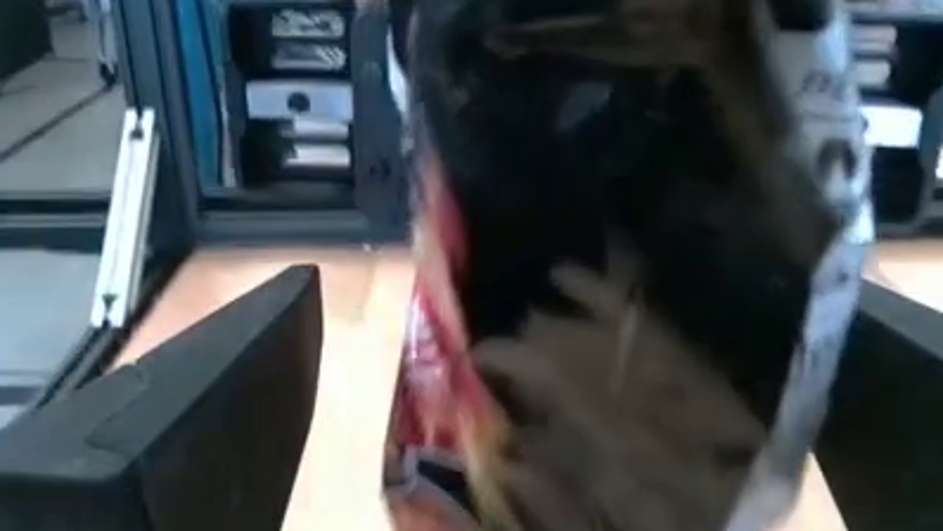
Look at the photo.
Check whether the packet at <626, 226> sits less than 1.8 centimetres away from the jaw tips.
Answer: No
